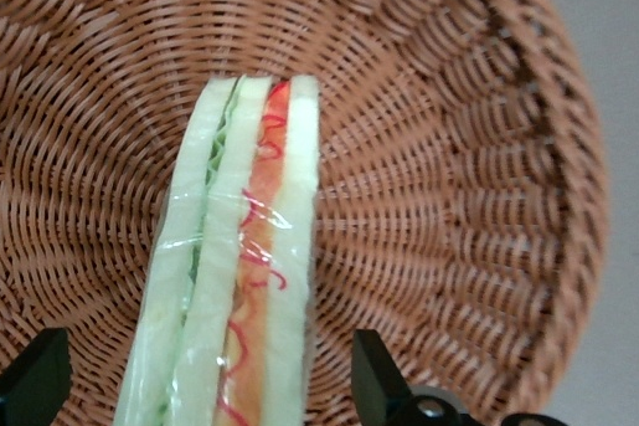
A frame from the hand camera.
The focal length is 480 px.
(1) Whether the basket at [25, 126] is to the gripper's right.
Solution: No.
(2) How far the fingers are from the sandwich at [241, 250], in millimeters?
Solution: 36 mm.
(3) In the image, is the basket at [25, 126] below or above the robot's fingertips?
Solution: Above.
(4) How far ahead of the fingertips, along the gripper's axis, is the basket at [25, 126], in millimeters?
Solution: 70 mm.
